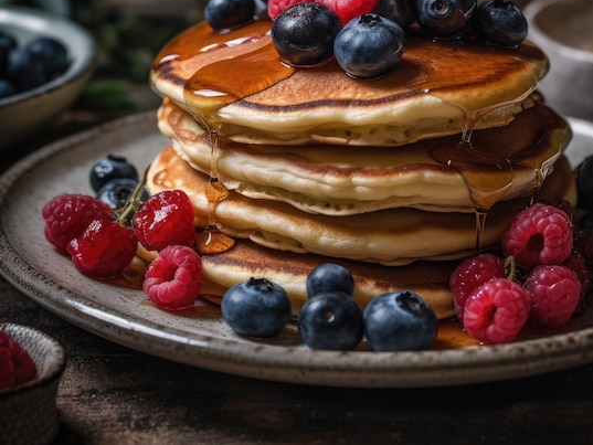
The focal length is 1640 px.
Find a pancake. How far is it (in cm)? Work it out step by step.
Location: (349, 230)
Opposite edges: (150, 190), (571, 197)
Span in the image = √((571 − 150)² + (197 − 190)²) = 421 px
Physical span ≈ 10.5 cm
Distance from the camera = focal length × physical span / span in the image = 1640 × 10.5 / 421 = 40.9 cm
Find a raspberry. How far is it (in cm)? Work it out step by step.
Location: (496, 311)
Opposite edges: (470, 336), (522, 287)
Span in the image = √((522 − 470)² + (336 − 287)²) = 71 px
Physical span ≈ 1.7 cm
Distance from the camera = focal length × physical span / span in the image = 1640 × 1.7 / 71 = 39.3 cm
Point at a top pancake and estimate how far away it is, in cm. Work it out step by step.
Location: (339, 99)
Opposite edges: (150, 80), (531, 93)
Span in the image = √((531 − 150)² + (93 − 80)²) = 381 px
Physical span ≈ 9.5 cm
Distance from the camera = focal length × physical span / span in the image = 1640 × 9.5 / 381 = 40.9 cm
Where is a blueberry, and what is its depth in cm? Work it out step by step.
Location: (400, 322)
Opposite edges: (363, 318), (436, 327)
Span in the image = √((436 − 363)² + (327 − 318)²) = 74 px
Physical span ≈ 1.7 cm
Distance from the camera = focal length × physical span / span in the image = 1640 × 1.7 / 74 = 37.7 cm
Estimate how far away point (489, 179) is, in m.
0.402
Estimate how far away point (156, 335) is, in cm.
37.3
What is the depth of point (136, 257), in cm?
43.2
